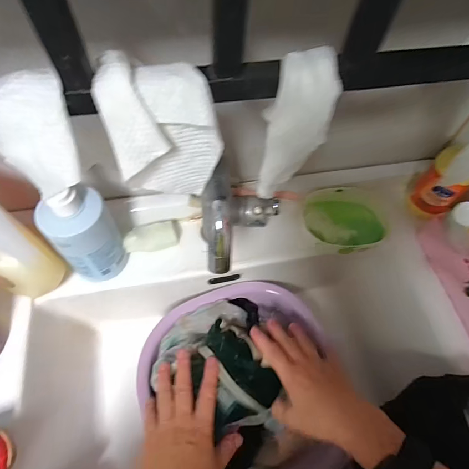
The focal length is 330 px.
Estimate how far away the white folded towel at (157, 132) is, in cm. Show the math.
Opposite edges: (158, 64), (158, 192)
Actual size ≈ 9.7 cm
Size in pixels = 192 - 64 = 128 px
Distance = focal length × actual size / size in pixels = 330 × 9.7 / 128 = 25.0 cm
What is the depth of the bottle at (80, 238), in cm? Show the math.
Opposite edges: (61, 193), (108, 280)
Actual size ≈ 12.4 cm
Size in pixels = √((108 - 61)² + (280 - 193)²) = 99 px
Distance = focal length × actual size / size in pixels = 330 × 12.4 / 99 = 41.3 cm
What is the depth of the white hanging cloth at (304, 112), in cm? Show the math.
Opposite edges: (322, 46), (269, 198)
Actual size ≈ 12.4 cm
Size in pixels = √((322 - 269)² + (198 - 46)²) = 161 px
Distance = focal length × actual size / size in pixels = 330 × 12.4 / 161 = 25.4 cm
